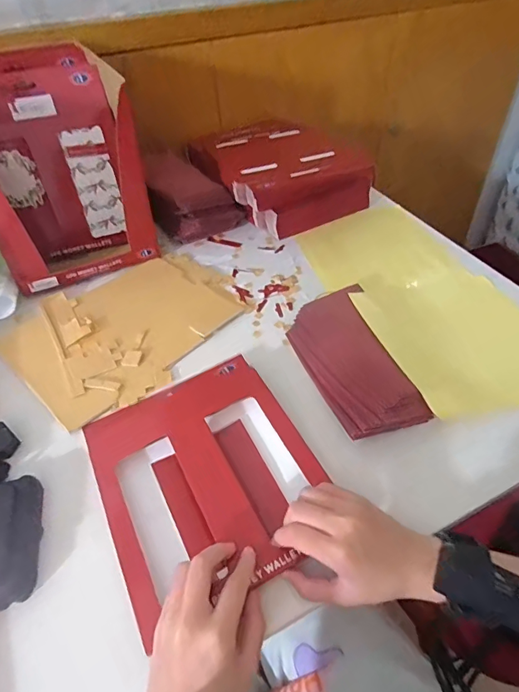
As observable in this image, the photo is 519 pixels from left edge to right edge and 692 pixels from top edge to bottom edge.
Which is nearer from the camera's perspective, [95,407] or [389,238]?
[95,407]

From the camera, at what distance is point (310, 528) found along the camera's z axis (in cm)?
33.9

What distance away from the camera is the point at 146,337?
54.8 cm

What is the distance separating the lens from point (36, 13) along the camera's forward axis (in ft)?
2.085

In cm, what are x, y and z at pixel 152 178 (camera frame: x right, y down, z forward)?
(-18.3, -28.6, 75.2)

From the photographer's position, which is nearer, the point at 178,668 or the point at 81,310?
the point at 178,668

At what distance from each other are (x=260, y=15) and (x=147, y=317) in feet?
1.968

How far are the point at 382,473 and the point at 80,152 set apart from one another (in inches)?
22.85

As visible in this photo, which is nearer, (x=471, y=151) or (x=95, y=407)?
(x=95, y=407)

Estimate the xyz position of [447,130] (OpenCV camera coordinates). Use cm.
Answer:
(60.2, -68.9, 139.2)

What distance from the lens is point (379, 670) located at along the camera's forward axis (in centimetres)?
41.8

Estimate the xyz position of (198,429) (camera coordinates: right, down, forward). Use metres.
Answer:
(-0.061, 0.084, 0.435)

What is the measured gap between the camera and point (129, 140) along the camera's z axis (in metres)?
0.557

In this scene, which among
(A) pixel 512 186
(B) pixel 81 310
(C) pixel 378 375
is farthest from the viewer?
(A) pixel 512 186

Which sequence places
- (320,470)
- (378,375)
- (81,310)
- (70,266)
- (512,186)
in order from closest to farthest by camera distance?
(320,470)
(378,375)
(81,310)
(70,266)
(512,186)

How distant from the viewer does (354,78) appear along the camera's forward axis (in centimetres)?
91.6

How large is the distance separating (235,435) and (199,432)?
42mm

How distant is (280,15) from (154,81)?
0.893 feet

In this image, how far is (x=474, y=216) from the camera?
1.443m

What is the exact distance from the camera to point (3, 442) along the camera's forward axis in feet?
1.457

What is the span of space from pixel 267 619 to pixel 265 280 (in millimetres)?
435

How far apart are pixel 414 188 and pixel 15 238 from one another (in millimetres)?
1387

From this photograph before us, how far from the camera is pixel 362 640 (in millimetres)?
432
